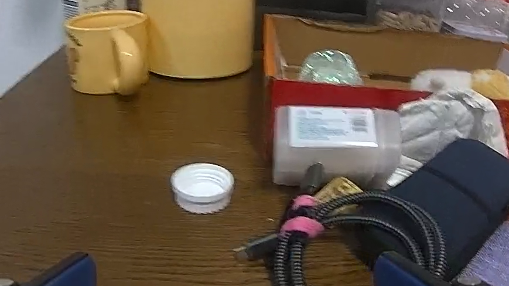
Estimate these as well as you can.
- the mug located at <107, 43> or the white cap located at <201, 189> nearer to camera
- The white cap, by the look of it.
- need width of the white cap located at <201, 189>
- That'd be about 4.0 cm.
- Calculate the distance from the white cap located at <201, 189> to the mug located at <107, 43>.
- Around 23.0 cm.
